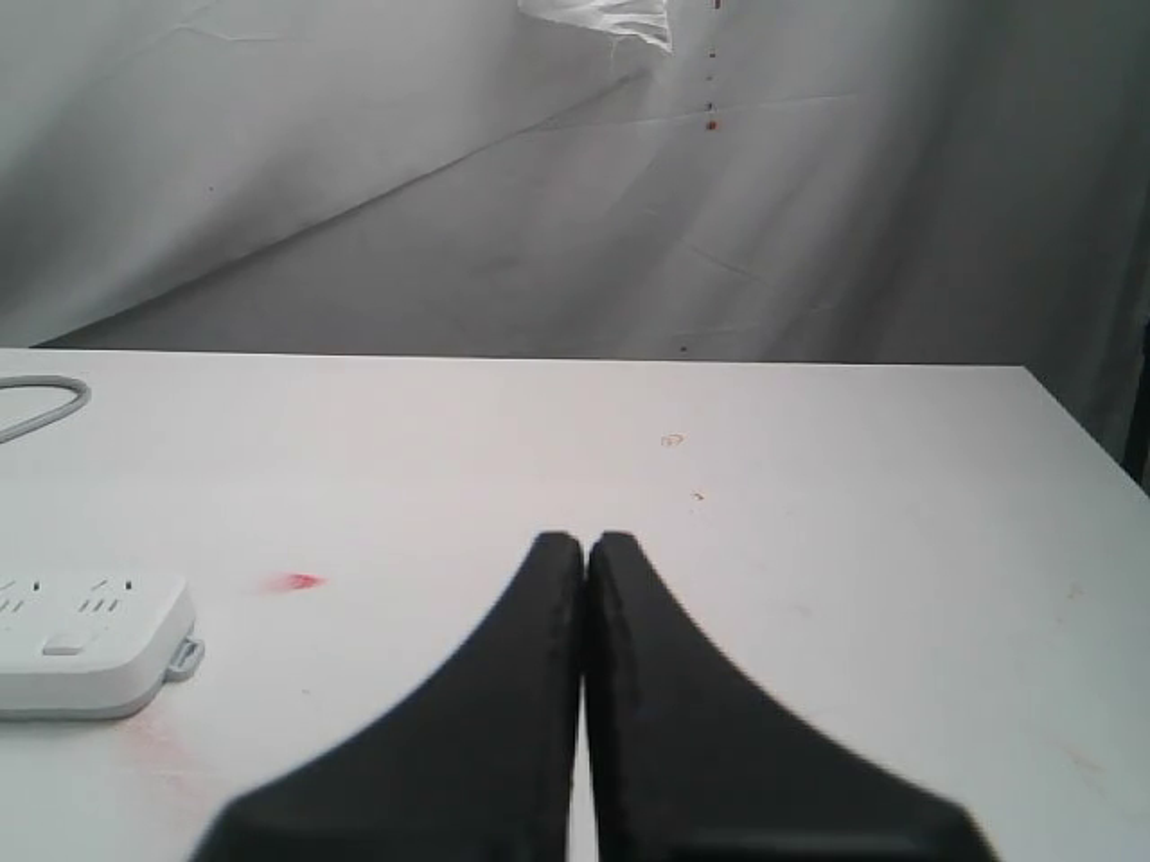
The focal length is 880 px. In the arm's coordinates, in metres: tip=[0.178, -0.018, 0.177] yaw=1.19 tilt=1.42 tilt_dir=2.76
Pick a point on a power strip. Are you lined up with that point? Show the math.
Power strip: at (90, 642)
Where the gripper would land if lowered vertically: below the picture
Gap right in the picture ≈ -0.202 m
Gap up in the picture ≈ 0.190 m
Picture right, in the arm's axes = (cos(yaw), sin(yaw)) = (cos(1.19), sin(1.19)) = (0.372, 0.928)
Picture up, in the arm's axes = (-sin(yaw), cos(yaw)) = (-0.928, 0.372)
Move = gap right × picture right + gap up × picture up = -0.202 × (0.372, 0.928) + 0.190 × (-0.928, 0.372) = (-0.251, -0.117) m
New position = tip + move = (0.178, -0.018) + (-0.251, -0.117) = (-0.073, -0.135) m
Length of the move = √((-0.251)² + (-0.117)²) = 0.277 m
Lined up (within 0.02 m)? 0.277 ≥ 0.02, so no
